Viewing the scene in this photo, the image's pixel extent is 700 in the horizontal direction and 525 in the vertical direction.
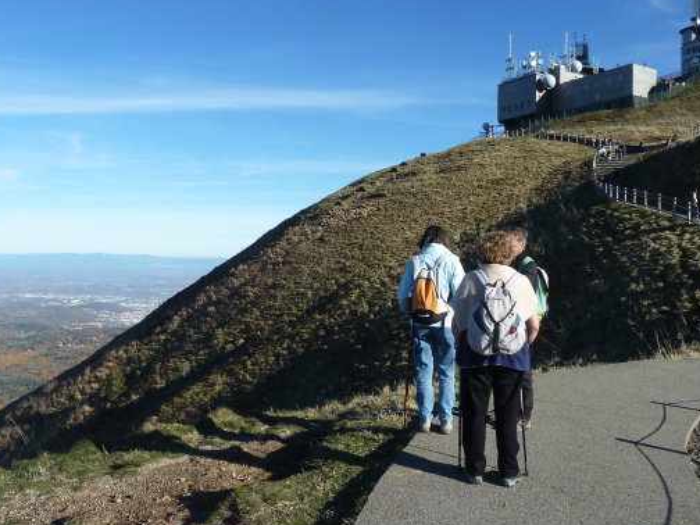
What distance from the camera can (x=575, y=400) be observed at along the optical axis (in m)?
7.29

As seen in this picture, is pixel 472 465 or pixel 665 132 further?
pixel 665 132

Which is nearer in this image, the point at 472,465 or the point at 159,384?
the point at 472,465

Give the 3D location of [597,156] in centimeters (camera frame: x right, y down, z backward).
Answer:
(1676, -720, -4021)

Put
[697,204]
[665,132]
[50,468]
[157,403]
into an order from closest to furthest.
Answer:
[50,468], [157,403], [697,204], [665,132]

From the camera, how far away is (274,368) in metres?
21.6

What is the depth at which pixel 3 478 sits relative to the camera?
745cm

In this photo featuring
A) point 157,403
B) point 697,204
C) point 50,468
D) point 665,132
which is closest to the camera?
point 50,468

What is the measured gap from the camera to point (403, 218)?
118 ft

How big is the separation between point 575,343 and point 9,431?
22.5m

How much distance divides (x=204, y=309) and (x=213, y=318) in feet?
6.56

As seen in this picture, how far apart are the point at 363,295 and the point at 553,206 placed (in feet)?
41.5

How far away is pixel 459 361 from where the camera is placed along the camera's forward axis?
502cm

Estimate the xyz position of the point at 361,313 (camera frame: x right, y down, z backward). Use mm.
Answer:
(460, 2014, -23429)

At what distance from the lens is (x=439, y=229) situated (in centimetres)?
646

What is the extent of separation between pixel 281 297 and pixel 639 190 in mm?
19096

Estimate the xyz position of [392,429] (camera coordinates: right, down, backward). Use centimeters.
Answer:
(50, 198, -701)

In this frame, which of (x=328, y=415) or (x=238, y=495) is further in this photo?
(x=328, y=415)

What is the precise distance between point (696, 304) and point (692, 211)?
9.44 meters

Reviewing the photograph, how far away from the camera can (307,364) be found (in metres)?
21.2

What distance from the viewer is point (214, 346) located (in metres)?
24.9

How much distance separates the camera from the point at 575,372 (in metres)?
8.73

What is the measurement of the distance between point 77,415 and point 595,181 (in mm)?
28072
